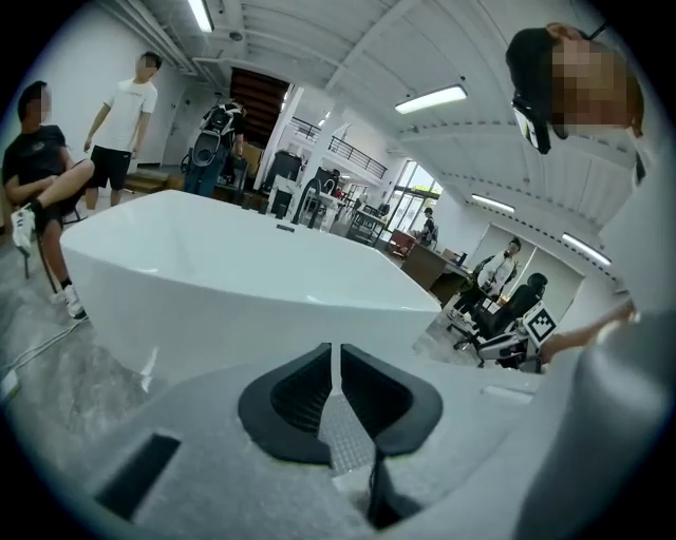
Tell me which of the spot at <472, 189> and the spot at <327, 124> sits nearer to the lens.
the spot at <327, 124>
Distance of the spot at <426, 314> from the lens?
62 centimeters
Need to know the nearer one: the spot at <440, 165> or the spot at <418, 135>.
the spot at <418, 135>
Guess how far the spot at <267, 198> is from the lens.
286 centimeters
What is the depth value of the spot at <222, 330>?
35 centimeters
